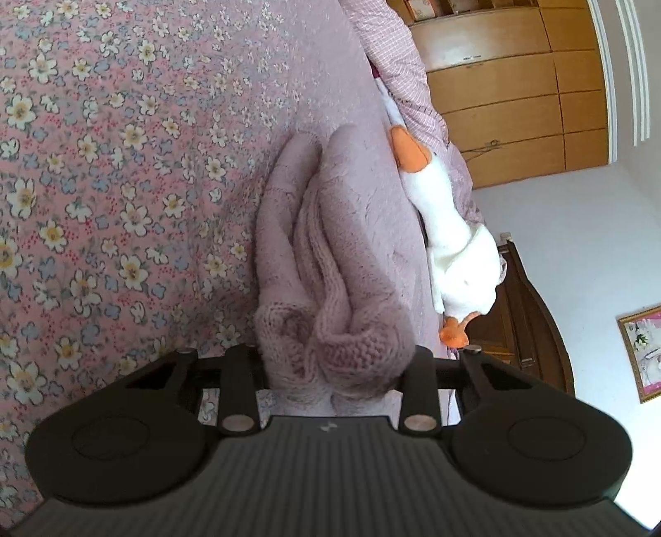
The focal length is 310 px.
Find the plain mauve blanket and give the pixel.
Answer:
[372,165]

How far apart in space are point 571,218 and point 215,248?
2.729 m

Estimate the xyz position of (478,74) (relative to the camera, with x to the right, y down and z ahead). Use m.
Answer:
(1.240, -1.564, 2.052)

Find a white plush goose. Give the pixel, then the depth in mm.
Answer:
[450, 231], 865 mm

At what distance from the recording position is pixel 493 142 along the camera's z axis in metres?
2.422

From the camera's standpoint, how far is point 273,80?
209mm

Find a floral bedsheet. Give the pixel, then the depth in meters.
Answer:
[103,186], 0.083 meters

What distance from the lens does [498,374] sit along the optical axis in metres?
0.080

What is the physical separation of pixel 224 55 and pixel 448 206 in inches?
29.54

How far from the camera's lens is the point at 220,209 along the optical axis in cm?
14.2

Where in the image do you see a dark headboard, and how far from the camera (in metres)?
(525, 322), 1.507 metres

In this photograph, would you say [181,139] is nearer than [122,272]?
No

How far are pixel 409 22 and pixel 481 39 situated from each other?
626 millimetres

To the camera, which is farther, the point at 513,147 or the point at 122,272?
the point at 513,147

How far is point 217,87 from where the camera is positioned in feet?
0.482

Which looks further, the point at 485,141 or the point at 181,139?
the point at 485,141

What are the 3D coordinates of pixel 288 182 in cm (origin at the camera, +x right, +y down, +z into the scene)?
(-2.5, -4.5, 17.5)

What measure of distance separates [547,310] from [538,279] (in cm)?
33.7

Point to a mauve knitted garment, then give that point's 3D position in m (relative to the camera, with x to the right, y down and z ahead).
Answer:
(306,248), at (-0.011, -0.005, 0.131)

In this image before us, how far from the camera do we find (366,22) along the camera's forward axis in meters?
0.632

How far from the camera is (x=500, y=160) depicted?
8.256 ft

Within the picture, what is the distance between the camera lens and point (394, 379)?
92 mm
